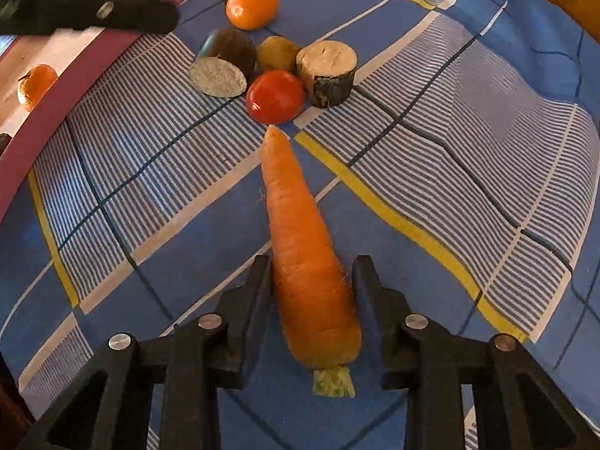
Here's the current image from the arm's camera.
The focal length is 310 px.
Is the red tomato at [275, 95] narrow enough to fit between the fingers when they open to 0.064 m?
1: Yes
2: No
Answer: 1
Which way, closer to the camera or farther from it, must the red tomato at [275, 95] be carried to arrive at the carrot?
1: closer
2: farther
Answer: 1
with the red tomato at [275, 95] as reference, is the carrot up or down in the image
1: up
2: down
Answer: 2
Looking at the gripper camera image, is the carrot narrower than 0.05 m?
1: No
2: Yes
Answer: 2
